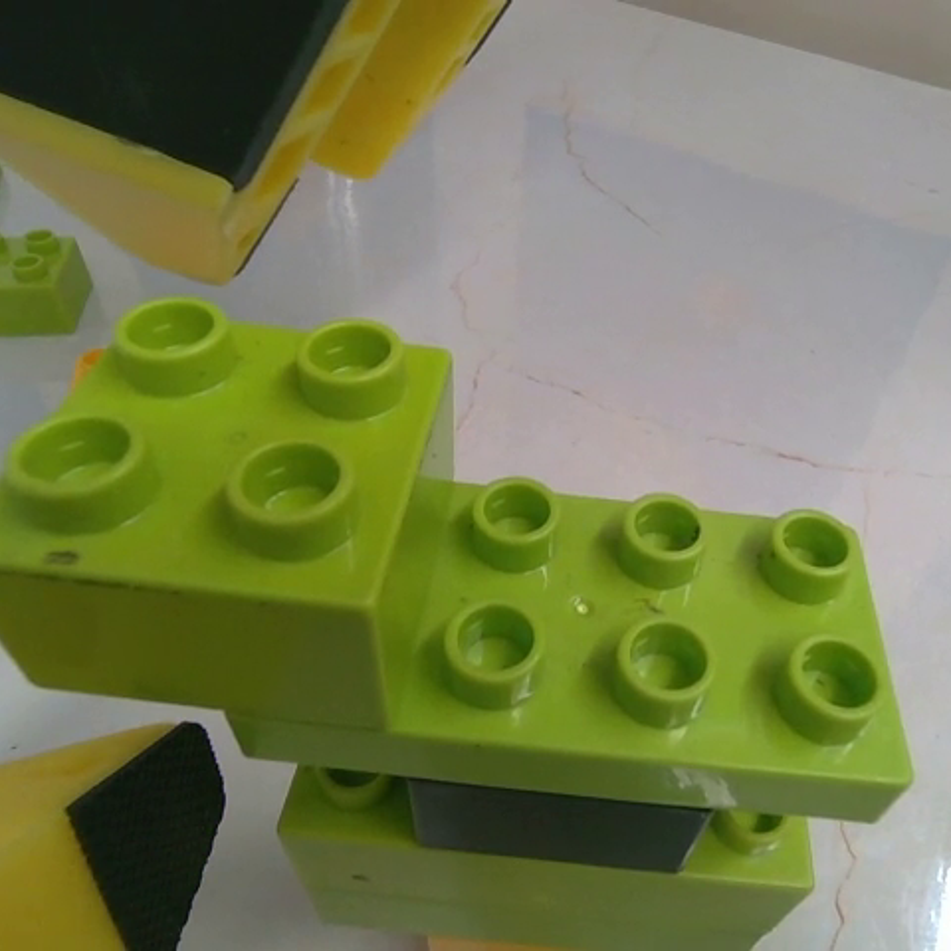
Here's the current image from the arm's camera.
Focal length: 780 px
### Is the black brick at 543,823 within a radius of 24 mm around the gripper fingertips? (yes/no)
Yes.

